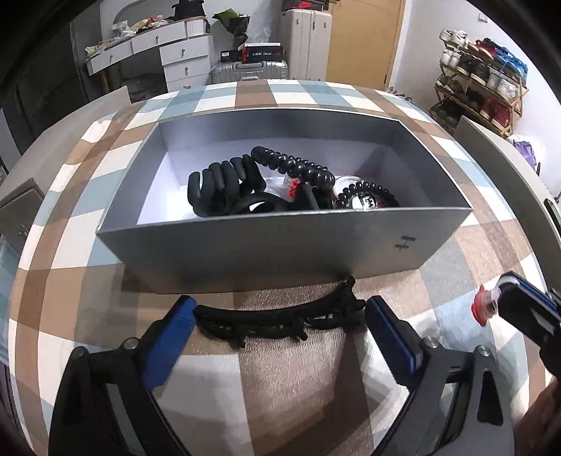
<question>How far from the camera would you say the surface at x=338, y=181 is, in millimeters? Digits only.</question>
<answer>170</answer>
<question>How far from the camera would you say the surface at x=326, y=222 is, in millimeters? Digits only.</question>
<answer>75</answer>
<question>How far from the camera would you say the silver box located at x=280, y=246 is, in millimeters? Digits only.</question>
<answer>85</answer>
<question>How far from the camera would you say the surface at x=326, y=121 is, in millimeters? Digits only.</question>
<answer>134</answer>
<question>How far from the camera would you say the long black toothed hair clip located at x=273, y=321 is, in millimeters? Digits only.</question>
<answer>102</answer>
